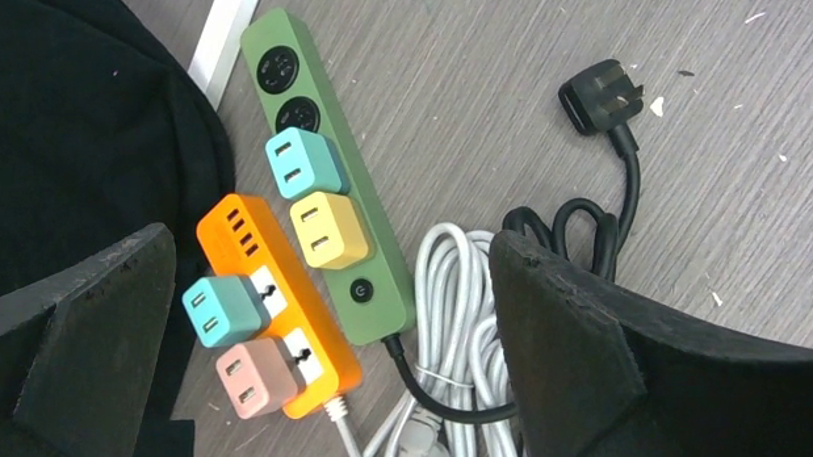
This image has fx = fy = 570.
### Would the gripper be described as being to the right of the teal plug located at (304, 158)? Answer yes or no.
Yes.

### Tell me: left or right, which way does the green power strip have to move in this photo to be in line with the gripper?
Left.

### Which is it in the photo: is the teal plug up or down from the green power strip?
Up.

